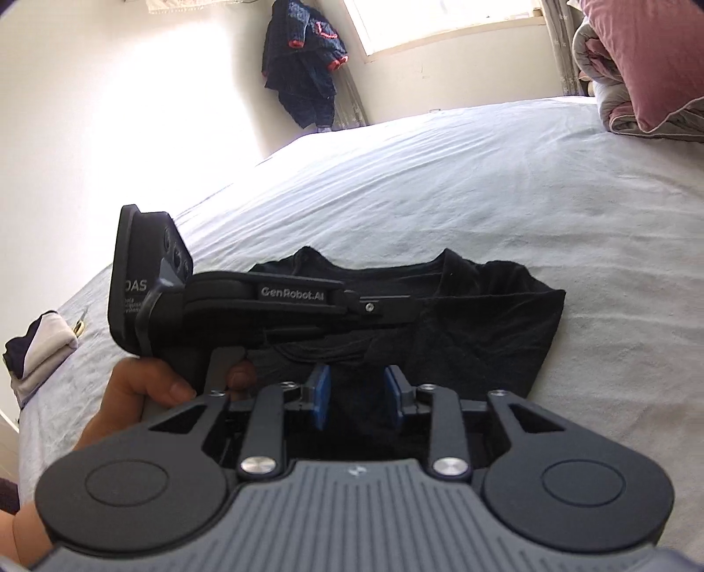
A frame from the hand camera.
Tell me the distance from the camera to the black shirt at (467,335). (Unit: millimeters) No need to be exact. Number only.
216
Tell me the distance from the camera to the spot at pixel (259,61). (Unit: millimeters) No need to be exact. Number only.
2049
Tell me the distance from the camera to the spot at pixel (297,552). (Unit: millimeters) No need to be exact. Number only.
36
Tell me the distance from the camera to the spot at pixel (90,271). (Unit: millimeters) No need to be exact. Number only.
1353
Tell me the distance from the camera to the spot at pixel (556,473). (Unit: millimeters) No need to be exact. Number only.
48
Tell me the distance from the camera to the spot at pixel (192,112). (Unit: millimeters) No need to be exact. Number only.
1715
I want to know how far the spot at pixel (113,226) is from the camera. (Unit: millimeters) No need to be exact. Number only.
1436
